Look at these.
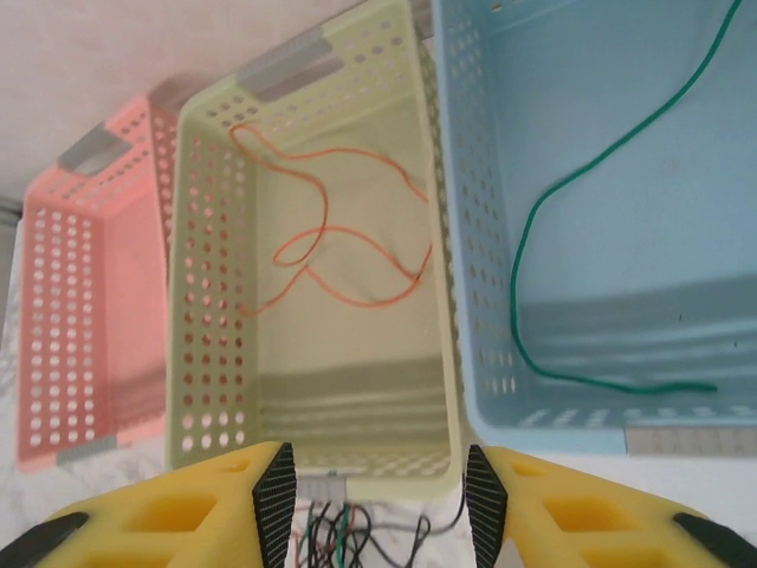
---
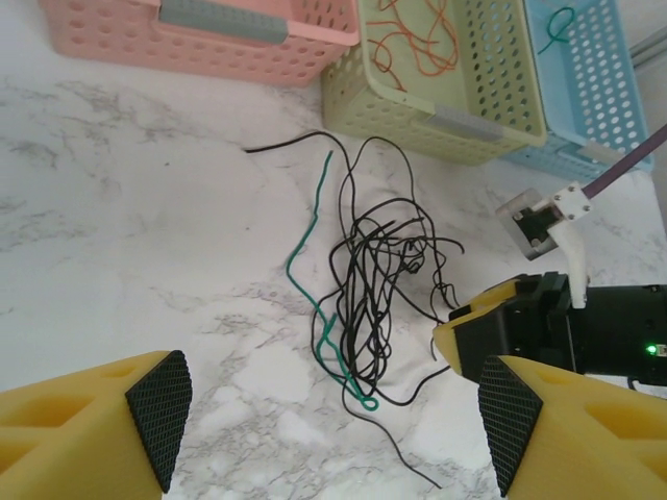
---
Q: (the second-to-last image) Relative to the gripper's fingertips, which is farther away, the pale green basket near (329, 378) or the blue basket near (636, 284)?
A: pale green basket
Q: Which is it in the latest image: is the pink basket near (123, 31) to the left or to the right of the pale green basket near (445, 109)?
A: left
